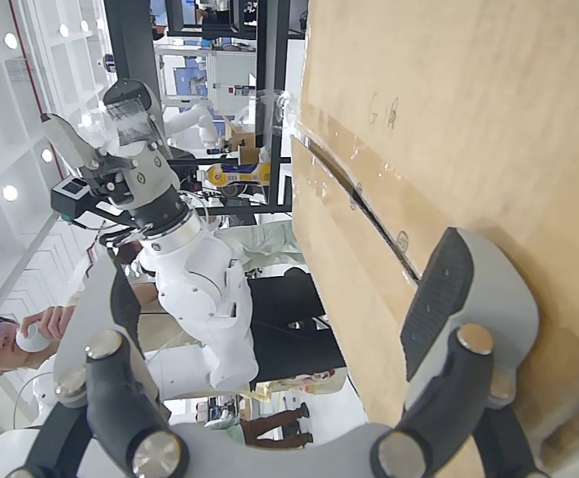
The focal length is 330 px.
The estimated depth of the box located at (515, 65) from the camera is 8.6 cm.
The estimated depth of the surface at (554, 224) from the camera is 8.0 cm.
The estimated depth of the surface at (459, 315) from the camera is 7.9 cm.
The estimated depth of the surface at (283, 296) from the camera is 106.6 cm.
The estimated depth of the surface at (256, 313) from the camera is 102.5 cm.
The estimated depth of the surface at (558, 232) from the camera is 7.9 cm.
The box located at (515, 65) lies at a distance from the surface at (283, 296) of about 101.3 cm.
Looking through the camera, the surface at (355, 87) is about 19.1 cm away.
